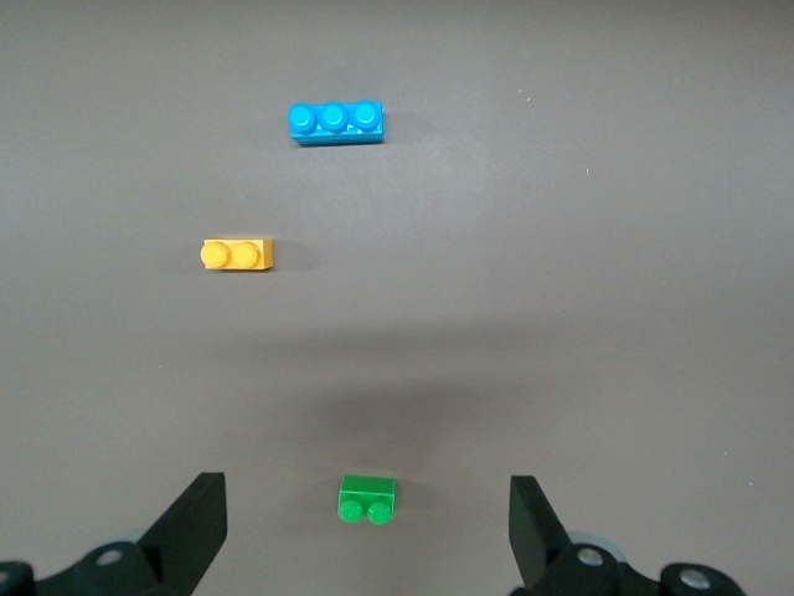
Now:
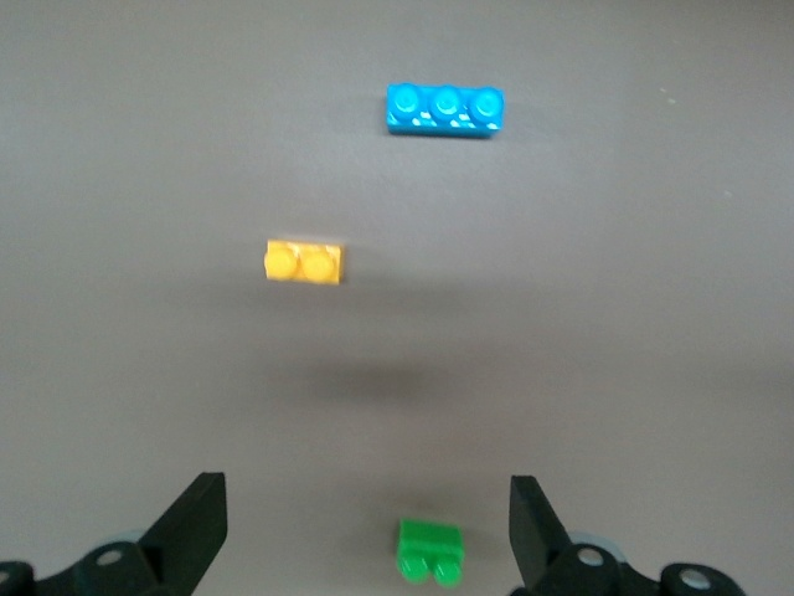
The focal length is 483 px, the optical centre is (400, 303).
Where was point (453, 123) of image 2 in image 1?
[344, 132]
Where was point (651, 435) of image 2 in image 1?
[553, 384]
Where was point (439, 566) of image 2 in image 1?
[372, 508]
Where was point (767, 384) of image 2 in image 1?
[647, 331]
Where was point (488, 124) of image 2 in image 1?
[373, 130]
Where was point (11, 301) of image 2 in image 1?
[1, 308]
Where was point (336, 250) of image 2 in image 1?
[260, 242]
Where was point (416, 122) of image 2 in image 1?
[314, 134]
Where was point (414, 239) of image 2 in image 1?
[329, 230]
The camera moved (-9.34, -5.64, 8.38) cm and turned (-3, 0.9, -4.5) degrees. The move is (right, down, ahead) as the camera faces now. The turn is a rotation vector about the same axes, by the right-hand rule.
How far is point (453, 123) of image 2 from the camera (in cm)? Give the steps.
Match in image 1: (344, 132)
Lens distortion: small
Without the rotation = (344, 132) rotated by (3, -0.9, 4.5) degrees = (350, 98)
Shift in x = 350 - 453 = -103 px
Pixels from centre = 350 - 400 = -50 px
Depth = (focal length * move right - pixels from centre * move ahead) / shift = (483 * (-9.34) - (-50) * 8.38) / (-103) = (-4511.22 - (-419)) / (-103) = -4092.22 / (-103) = 39.7 cm
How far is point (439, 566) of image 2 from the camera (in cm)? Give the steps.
Match in image 1: (372, 508)
Lens distortion: small
Without the rotation = (372, 508) rotated by (3, -0.9, 4.5) degrees = (350, 476)
Shift in y = 476 - 566 = -90 px
Pixels from centre = 476 - 303 = 173 px
Depth = (focal length * move down - pixels from centre * move ahead) / shift = (483 * (-5.64) - 173 * 8.38) / (-90) = (-2724.12 - 1449.74) / (-90) = -4173.86 / (-90) = 46.4 cm
